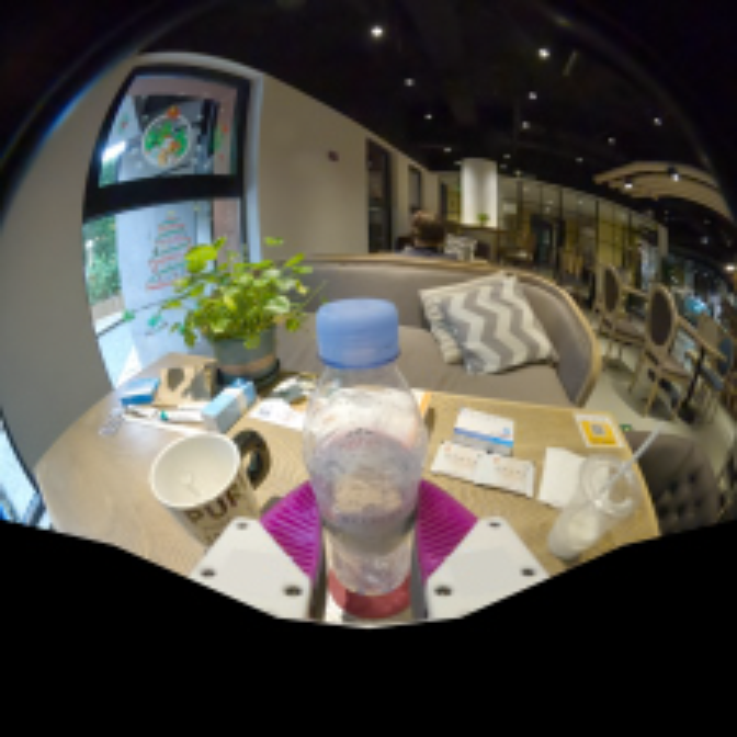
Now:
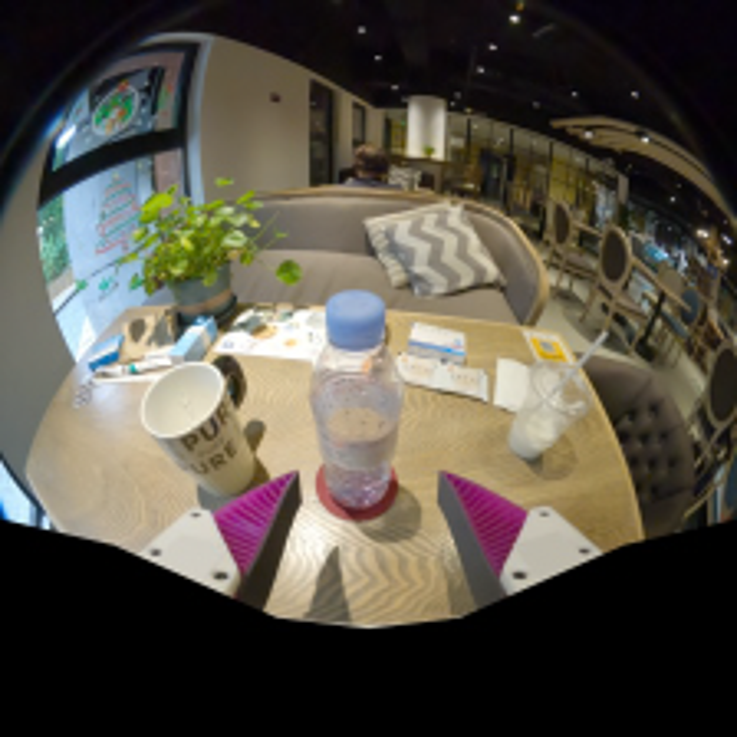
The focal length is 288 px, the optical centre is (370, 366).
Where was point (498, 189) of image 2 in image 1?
[550, 256]
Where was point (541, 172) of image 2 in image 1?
[589, 235]
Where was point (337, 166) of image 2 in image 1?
[395, 232]
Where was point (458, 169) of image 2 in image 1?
[512, 237]
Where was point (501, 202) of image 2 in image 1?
[553, 270]
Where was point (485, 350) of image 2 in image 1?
[534, 438]
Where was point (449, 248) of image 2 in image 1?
[502, 323]
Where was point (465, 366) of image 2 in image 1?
[512, 458]
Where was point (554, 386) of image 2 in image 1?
[603, 485]
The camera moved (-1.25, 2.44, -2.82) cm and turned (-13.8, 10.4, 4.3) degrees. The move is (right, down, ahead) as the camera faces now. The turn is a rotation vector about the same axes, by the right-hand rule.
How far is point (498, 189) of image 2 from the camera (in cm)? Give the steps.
Same point in image 1: (550, 256)
Lens distortion: too large to triangulate
Depth: about 464.3 cm
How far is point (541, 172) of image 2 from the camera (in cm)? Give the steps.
Same point in image 1: (589, 235)
Lens distortion: too large to triangulate
Depth: about 409.3 cm
